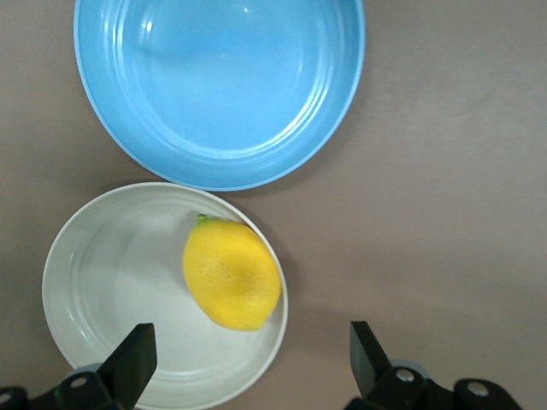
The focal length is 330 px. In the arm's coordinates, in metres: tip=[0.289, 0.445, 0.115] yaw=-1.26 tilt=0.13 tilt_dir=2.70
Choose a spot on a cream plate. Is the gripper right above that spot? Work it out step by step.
Cream plate: at (111, 273)
Spot straight below the gripper: (267, 271)
Gap right in the image ~ -0.131 m
Gap up in the image ~ -0.017 m
Image right, in the arm's axes = (cos(yaw), sin(yaw)) = (cos(-1.26), sin(-1.26)) = (0.306, -0.952)
Image up, in the arm's axes = (-sin(yaw), cos(yaw)) = (0.952, 0.306)
Move = gap right * image right + gap up * image up = -0.131 * (0.306, -0.952) + (-0.017) * (0.952, 0.306) = (-0.056, 0.120) m
Target = tip + move = (0.289, 0.445) + (-0.056, 0.120) = (0.233, 0.565) m
Length of the move = sqrt((-0.056)**2 + 0.120**2) = 0.132 m
Lined up (within 0.02 m)? 0.132 >= 0.02, so no
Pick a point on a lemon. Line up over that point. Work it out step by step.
Lemon: at (231, 273)
Spot straight below the gripper: (267, 271)
Gap right in the image ~ -0.023 m
Gap up in the image ~ 0.004 m
Image right, in the arm's axes = (cos(yaw), sin(yaw)) = (cos(-1.26), sin(-1.26)) = (0.306, -0.952)
Image up, in the arm's axes = (-sin(yaw), cos(yaw)) = (0.952, 0.306)
Move = gap right * image right + gap up * image up = -0.023 * (0.306, -0.952) + 0.004 * (0.952, 0.306) = (-0.003, 0.023) m
Target = tip + move = (0.289, 0.445) + (-0.003, 0.023) = (0.286, 0.468) m
Length of the move = sqrt((-0.003)**2 + 0.023**2) = 0.023 m
Lined up before the move (within 0.02 m)? 0.023 >= 0.02, so no
